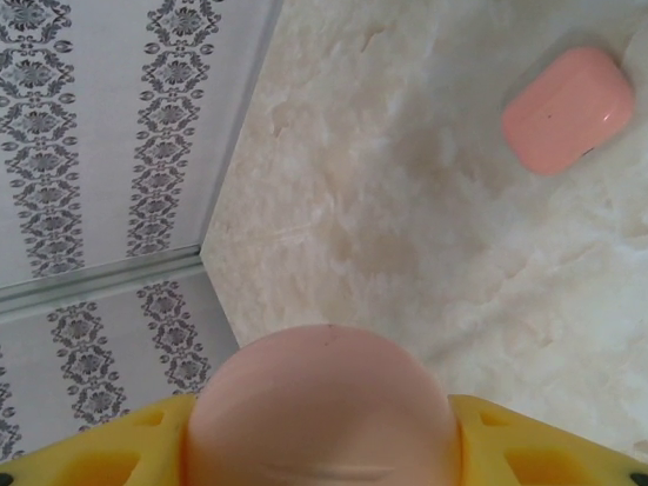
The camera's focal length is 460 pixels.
- please estimate depth for the table at (414,232)
[inches] A rough figure will do.
- 14 inches
- What's the distance from my viewpoint to the pink case at (320,421) (inches)? A rough figure will do.
- 3 inches
- From the camera's point of view, is the coral case at (567,107) more than 4 inches away?
- Yes
- Give me the depth of the surface at (166,347). [inches] A rough figure will do.
- 29 inches
- what depth is the surface at (568,359) at
[inches] A rough figure will do.
- 10 inches
- distance from camera to the surface at (448,281) (inches)? A rough figure will do.
- 13 inches
- In this picture, how far from the camera is the surface at (226,48) (inches)? A rough figure will do.
- 19 inches
